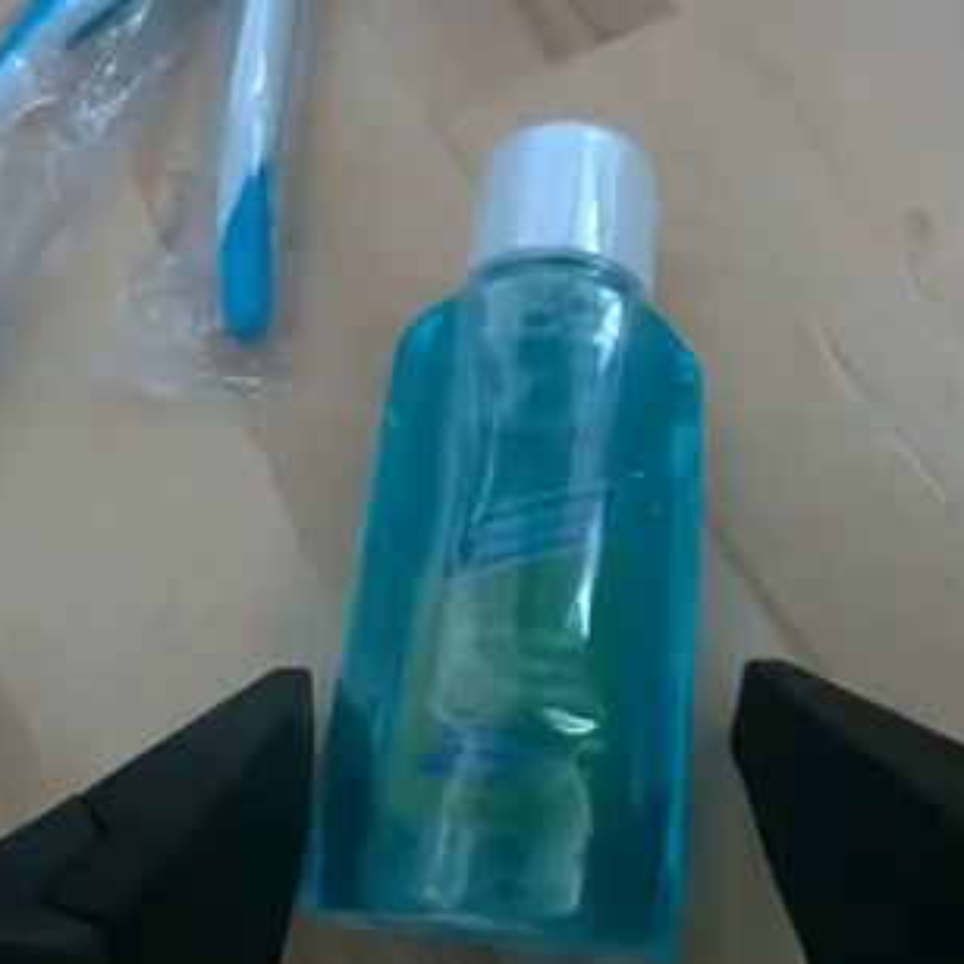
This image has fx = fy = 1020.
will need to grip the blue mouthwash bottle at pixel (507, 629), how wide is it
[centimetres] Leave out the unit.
3.6
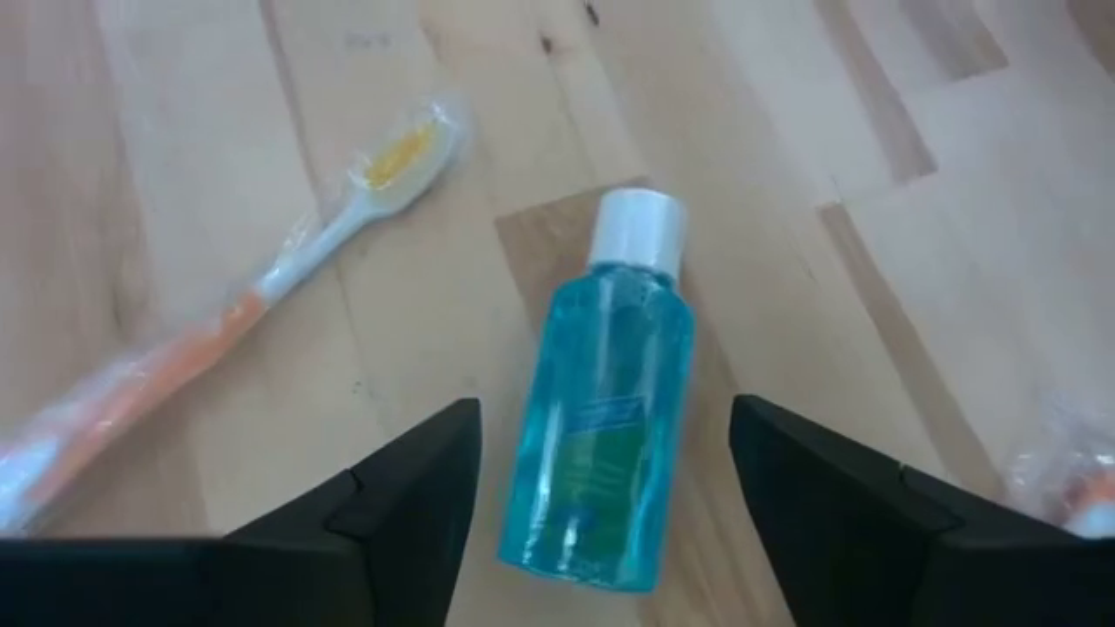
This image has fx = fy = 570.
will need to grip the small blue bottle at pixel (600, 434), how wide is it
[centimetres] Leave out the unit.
3.5
